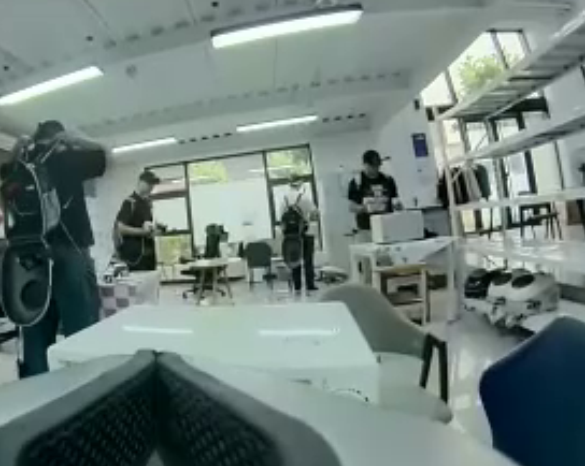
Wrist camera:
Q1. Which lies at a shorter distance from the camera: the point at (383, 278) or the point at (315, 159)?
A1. point at (383, 278)

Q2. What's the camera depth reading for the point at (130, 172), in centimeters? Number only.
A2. 438

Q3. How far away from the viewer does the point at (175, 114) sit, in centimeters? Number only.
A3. 429

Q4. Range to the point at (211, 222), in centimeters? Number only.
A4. 487

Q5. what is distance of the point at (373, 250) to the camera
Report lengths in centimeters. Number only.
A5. 299

